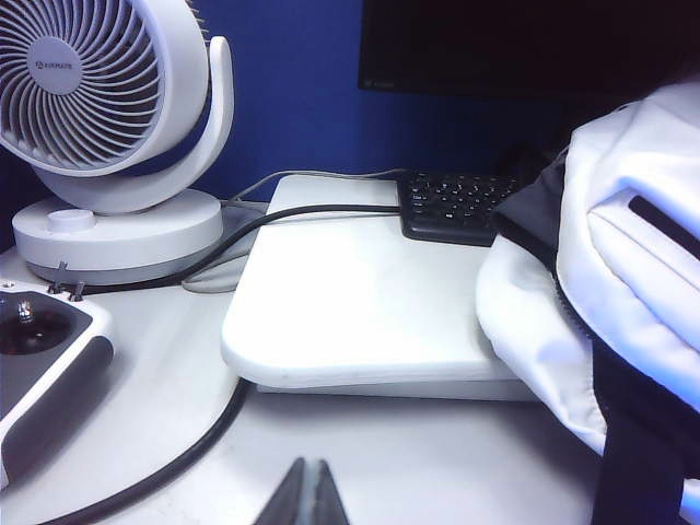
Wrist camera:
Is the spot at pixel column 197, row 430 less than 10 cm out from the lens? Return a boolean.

false

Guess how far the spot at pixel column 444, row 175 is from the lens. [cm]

63.7

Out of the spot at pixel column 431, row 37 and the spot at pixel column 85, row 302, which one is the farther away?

spot at pixel column 431, row 37

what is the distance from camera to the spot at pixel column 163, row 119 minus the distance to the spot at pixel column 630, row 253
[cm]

17.9

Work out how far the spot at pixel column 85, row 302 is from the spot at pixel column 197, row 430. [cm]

12.9

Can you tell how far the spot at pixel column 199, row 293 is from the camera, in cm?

49.5

